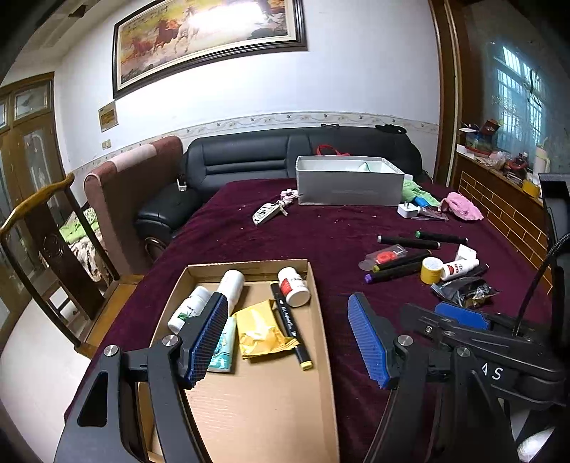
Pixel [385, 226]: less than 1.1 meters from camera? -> yes
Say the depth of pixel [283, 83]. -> approximately 137.4 centimeters
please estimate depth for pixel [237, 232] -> approximately 47.9 centimeters
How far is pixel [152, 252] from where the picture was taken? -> approximately 128.1 centimeters
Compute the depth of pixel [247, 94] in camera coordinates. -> approximately 143.2 centimeters
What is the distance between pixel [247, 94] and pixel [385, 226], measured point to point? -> approximately 157.2 centimeters
